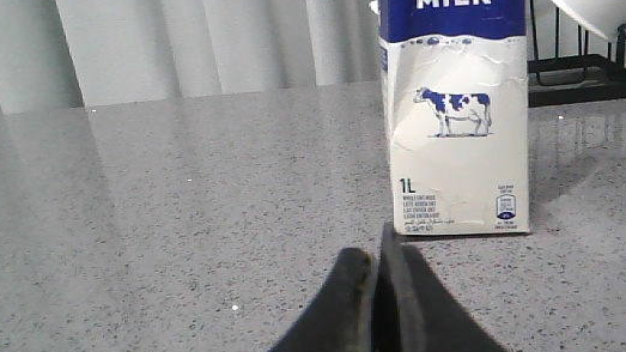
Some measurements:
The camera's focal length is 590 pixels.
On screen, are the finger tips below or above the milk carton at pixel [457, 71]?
Below
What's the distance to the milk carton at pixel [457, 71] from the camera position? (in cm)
29.7 cm
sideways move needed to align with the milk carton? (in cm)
Right 4.5 cm
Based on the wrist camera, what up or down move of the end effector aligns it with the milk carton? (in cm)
Up 0.7 cm
